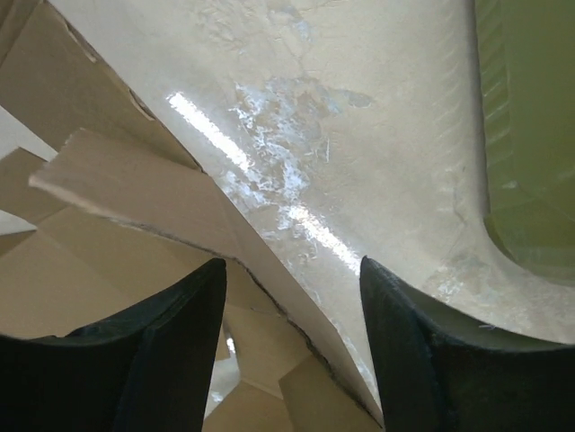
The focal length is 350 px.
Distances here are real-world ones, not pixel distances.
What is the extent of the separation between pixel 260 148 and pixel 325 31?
11.9 centimetres

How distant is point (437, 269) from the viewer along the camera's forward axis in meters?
0.290

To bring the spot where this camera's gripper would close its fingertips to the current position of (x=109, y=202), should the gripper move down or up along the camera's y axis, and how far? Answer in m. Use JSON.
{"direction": "up", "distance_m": 0.022}

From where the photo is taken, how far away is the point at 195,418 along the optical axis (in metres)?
0.101

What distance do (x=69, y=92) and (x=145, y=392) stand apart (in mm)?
97

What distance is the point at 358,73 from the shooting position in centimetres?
30.4

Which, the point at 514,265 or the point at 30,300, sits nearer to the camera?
the point at 30,300

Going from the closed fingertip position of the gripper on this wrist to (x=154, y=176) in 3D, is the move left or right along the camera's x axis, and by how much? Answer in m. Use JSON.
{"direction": "left", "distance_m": 0.039}

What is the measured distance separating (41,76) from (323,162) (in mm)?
212

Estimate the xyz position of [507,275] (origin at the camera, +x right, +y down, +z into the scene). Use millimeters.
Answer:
(177, 45, 291)

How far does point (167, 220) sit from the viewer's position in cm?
9.6

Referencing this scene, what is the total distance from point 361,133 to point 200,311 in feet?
0.769

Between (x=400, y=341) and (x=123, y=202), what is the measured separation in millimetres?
78

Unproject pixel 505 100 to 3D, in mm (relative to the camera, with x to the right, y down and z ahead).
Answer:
(149, -85, 247)

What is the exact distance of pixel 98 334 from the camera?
68 mm

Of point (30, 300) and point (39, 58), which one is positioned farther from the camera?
point (30, 300)

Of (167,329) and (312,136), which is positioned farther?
(312,136)

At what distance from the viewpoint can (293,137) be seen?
297mm

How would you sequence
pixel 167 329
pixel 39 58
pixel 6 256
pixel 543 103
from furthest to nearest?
1. pixel 6 256
2. pixel 543 103
3. pixel 39 58
4. pixel 167 329

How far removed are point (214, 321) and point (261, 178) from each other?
18.3cm

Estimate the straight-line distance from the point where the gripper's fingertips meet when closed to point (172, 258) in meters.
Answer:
0.139

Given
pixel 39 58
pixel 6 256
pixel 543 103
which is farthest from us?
pixel 6 256

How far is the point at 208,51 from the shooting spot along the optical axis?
301mm

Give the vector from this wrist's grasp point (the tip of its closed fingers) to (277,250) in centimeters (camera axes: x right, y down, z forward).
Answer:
(-1.3, 0.6, 13.8)

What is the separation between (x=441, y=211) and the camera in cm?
29.5

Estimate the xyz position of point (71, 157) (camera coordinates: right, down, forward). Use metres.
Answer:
(-0.055, -0.016, 0.087)

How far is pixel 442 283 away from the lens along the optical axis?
289 mm
